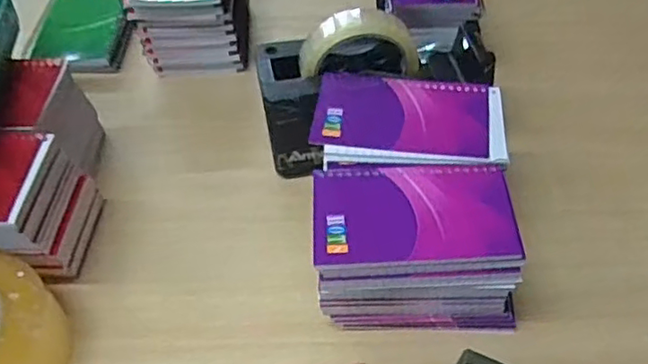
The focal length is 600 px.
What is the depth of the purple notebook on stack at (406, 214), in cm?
39.9
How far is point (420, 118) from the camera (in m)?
0.447
